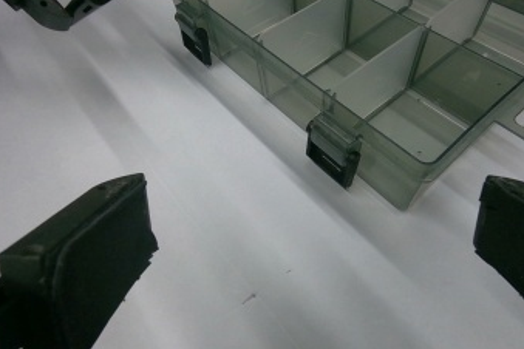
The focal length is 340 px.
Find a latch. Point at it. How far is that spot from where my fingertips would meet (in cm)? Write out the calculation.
Where the fingertips would meet: at (310, 184), depth ≈ 11.2 cm
Latch: at (333, 144), depth ≈ 13.9 cm
Ahead = object depth − fingertip depth = 13.9 − 11.2 = 2.7 cm
Right of the fingertips ≈ 1.1 cm
Down from the fingertips ≈ -1.5 cm
Straight-line distance = √(ahead² + right² + down²) = √(2.7² + 1.1² + (-1.5)²) = 3.3 cm
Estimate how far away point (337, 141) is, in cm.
13.6
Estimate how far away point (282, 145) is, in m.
0.175
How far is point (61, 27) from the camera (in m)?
0.171
